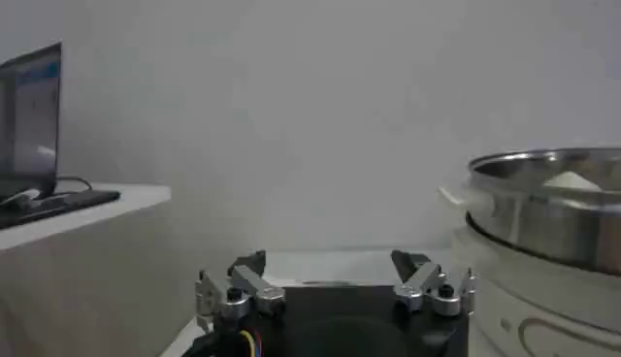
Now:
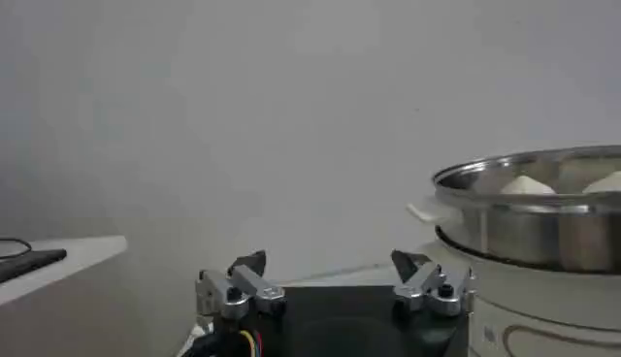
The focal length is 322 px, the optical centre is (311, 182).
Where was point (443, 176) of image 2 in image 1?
[482, 163]
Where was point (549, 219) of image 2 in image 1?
[589, 217]
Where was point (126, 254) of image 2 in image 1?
[170, 204]
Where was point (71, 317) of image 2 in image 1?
[117, 254]
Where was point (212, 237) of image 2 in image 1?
[247, 198]
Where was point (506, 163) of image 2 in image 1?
[552, 157]
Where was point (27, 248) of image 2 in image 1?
[87, 187]
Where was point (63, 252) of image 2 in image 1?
[115, 194]
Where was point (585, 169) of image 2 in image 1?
out of view
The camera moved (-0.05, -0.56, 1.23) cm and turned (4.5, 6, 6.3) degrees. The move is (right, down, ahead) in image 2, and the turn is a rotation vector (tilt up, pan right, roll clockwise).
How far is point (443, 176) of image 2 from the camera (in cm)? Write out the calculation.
In image 1: (482, 163)
Lens distortion: small
Corrected for the turn = (482, 163) rotated by (-4.5, -6, -6.3) degrees = (439, 173)
Parallax in x = 439 - 443 = -4 px, too small to triangulate
Depth: about 46.9 cm
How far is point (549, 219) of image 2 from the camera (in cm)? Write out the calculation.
In image 1: (589, 217)
Lens distortion: small
Corrected for the turn = (589, 217) rotated by (-4.5, -6, -6.3) degrees = (540, 212)
Parallax in x = 540 - 549 = -9 px, too small to triangulate
Depth: about 28.4 cm
